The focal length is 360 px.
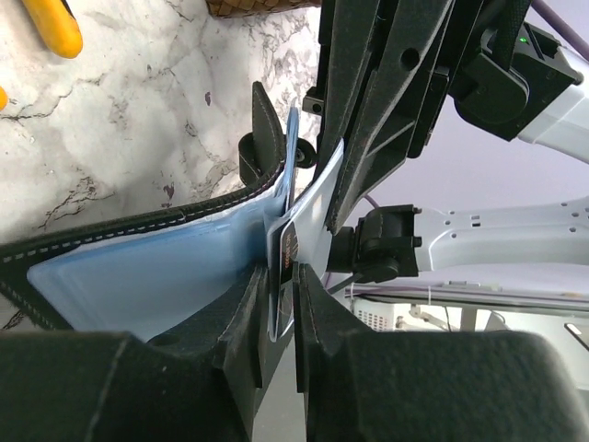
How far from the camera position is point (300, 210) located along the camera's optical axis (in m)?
0.128

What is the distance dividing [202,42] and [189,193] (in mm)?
104

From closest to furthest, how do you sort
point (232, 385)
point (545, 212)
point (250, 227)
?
point (232, 385)
point (250, 227)
point (545, 212)

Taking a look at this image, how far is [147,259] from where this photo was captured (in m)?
0.111

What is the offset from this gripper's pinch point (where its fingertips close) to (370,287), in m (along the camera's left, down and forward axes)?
(-0.172, 0.122, 0.670)

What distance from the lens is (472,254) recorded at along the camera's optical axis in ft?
1.305

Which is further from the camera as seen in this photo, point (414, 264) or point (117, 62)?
point (414, 264)

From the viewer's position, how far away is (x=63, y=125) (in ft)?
0.485

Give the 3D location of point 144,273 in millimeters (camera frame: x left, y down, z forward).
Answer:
(48, 15, 114)

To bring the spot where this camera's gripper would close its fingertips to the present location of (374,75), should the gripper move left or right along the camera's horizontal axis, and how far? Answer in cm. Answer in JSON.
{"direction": "right", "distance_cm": 4.0}

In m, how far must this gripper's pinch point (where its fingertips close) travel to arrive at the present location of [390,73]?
0.096

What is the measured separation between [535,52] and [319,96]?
149 mm

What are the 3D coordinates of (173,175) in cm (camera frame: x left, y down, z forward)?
(7.6, -3.0, 22.0)

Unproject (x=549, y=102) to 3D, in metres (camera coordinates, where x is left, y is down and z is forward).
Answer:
(-0.174, -0.085, 0.246)

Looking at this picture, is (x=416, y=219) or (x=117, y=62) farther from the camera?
(x=416, y=219)

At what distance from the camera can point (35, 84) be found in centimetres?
13.6

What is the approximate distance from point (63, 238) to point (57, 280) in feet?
0.045

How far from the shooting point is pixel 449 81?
0.185 meters

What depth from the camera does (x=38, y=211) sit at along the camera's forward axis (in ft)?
0.456

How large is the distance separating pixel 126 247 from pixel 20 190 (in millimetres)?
61

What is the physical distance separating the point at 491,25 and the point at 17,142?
0.259 m

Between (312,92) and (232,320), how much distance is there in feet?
0.570

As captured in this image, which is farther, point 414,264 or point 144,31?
point 414,264

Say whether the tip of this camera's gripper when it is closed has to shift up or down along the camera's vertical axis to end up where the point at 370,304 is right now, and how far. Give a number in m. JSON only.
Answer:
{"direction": "down", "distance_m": 0.178}

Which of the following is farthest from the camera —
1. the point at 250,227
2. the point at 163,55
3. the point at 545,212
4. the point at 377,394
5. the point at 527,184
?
the point at 527,184

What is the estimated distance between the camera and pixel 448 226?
0.406 m

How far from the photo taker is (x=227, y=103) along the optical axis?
280mm
